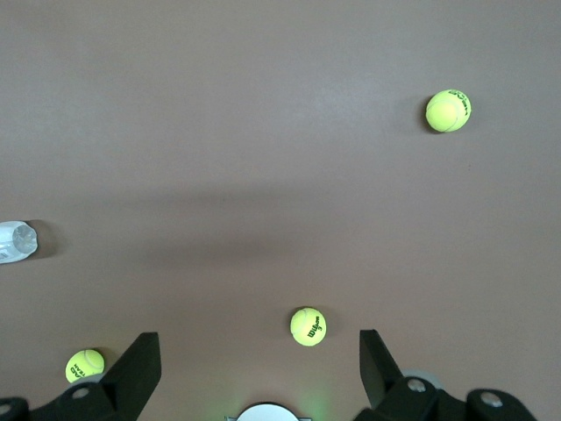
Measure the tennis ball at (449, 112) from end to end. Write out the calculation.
True span ~ 6.4 cm
Edges: (433, 96), (462, 125)
Span in the image = sqrt((462 - 433)**2 + (125 - 96)**2) = 41 px
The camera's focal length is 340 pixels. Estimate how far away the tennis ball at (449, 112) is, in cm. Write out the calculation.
Distance from the camera = focal length * true span / span in the image = 340 * 6.4 / 41 = 53.1 cm
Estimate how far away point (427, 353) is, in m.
0.682
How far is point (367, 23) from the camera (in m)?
0.561
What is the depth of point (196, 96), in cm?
59.8
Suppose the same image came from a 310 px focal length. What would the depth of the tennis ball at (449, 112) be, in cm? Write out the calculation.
Distance from the camera = focal length * true span / span in the image = 310 * 6.4 / 41 = 48.4 cm
